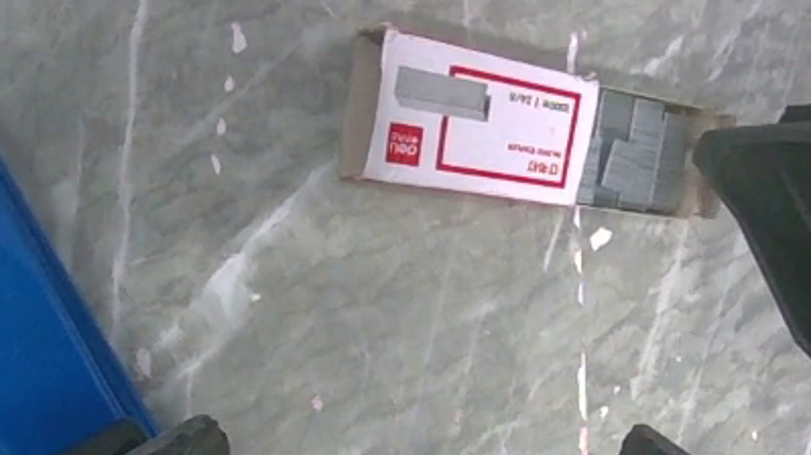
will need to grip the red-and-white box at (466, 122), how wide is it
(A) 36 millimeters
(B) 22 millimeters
A
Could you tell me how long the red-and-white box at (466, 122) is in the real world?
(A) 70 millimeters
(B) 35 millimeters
A
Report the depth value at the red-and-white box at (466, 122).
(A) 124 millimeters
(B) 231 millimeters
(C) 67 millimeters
B
